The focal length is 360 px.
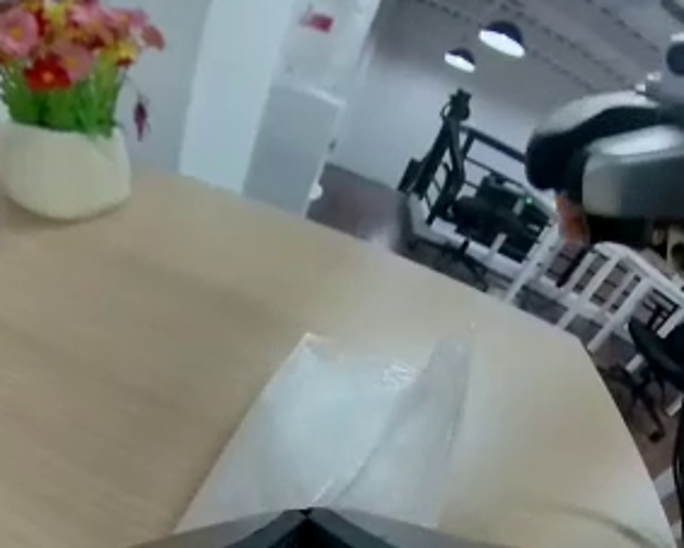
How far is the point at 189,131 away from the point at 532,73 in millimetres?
3870

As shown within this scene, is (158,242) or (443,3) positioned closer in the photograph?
(158,242)

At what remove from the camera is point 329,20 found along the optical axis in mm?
1209

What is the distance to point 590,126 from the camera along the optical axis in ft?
0.47

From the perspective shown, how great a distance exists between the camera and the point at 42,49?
18.6cm

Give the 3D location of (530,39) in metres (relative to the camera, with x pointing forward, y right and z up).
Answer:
(3.323, 1.927, 2.405)

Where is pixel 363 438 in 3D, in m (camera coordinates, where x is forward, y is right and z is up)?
(0.195, 0.014, -0.093)

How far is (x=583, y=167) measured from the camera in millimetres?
128

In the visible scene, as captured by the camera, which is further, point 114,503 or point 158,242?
point 158,242

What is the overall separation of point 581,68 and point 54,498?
4672 mm

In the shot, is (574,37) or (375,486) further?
(574,37)

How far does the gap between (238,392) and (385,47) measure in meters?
4.22

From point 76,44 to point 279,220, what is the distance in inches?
9.96

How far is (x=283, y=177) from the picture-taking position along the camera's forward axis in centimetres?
146.2

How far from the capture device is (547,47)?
3311 millimetres

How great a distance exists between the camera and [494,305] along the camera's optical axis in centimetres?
40.3

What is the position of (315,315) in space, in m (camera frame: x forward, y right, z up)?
(0.279, -0.020, -0.031)

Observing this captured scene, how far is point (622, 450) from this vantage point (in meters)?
0.27

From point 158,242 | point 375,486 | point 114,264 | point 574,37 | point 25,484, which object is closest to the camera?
point 25,484

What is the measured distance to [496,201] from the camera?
82.31 inches

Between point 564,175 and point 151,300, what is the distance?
0.809 feet

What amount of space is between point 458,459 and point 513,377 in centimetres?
12.5

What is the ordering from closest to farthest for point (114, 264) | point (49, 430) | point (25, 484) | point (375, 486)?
1. point (25, 484)
2. point (49, 430)
3. point (375, 486)
4. point (114, 264)
